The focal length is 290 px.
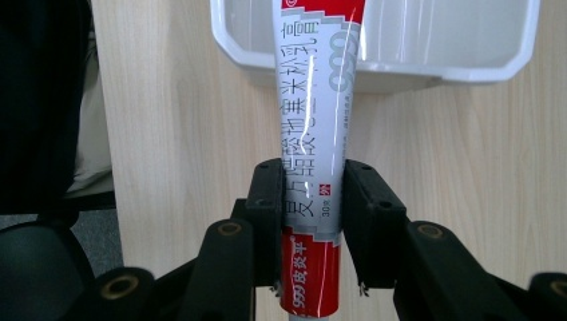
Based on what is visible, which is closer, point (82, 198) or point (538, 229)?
point (538, 229)

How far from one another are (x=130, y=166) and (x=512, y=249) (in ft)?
1.352

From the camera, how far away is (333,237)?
91mm

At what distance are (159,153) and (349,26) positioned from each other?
23.5cm

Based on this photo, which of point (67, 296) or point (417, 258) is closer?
point (417, 258)

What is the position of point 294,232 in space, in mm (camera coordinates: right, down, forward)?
(4, 22, 92)

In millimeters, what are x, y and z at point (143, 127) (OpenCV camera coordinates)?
(-128, -31, 268)

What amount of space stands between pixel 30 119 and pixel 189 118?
170 mm

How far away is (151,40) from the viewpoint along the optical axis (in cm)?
26.2

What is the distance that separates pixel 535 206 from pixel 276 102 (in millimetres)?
306

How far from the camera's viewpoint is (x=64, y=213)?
1.636ft

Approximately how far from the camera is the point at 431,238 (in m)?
0.064

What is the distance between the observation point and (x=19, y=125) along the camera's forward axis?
11.43 inches

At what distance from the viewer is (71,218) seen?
51.1 cm

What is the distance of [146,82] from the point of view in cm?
26.5

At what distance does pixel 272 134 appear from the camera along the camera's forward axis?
0.924 feet

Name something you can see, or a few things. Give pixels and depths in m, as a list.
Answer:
- tube (318,126): 0.085 m

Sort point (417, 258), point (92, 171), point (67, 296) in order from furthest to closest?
1. point (92, 171)
2. point (67, 296)
3. point (417, 258)
